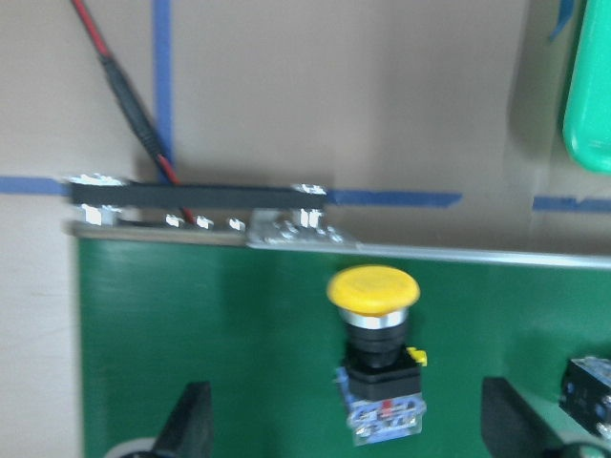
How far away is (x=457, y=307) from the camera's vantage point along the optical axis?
0.225 meters

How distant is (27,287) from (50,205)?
0.053m

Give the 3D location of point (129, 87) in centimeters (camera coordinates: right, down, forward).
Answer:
(-10.1, -8.1, 25.0)

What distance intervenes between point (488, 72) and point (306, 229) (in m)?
0.156

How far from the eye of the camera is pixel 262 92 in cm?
26.2

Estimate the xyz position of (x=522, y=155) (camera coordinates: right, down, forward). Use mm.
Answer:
(141, -50, 291)

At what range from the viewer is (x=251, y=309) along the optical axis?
210 mm

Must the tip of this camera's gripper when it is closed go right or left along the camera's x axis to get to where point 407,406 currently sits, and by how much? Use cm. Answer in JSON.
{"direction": "right", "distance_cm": 3.8}

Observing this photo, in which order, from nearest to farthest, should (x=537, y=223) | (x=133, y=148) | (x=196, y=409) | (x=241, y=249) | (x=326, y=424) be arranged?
1. (x=196, y=409)
2. (x=241, y=249)
3. (x=326, y=424)
4. (x=133, y=148)
5. (x=537, y=223)

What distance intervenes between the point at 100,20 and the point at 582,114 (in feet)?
0.934

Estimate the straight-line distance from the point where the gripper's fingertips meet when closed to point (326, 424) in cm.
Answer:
7.7

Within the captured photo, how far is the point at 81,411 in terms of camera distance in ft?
0.680

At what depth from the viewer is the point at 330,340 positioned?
21.8cm

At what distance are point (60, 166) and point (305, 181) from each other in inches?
5.63

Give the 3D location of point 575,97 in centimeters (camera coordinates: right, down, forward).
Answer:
(16.0, -8.0, 26.5)

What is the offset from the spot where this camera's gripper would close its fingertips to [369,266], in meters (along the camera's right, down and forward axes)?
(0.018, -0.040, 0.054)

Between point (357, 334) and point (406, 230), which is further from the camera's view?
point (406, 230)

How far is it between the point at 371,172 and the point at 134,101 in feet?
0.479

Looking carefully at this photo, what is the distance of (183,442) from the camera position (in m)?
0.116

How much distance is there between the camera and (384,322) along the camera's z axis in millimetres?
210

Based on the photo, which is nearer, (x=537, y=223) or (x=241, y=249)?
(x=241, y=249)

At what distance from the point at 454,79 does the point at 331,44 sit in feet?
0.263

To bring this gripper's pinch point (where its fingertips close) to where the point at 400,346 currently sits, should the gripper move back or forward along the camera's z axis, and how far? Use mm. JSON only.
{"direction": "forward", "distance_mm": 60}

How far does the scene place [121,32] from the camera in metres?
0.246

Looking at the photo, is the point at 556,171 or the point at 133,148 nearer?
the point at 133,148

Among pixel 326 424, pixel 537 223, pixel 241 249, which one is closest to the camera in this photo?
pixel 241 249

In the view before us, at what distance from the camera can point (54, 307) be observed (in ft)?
0.885
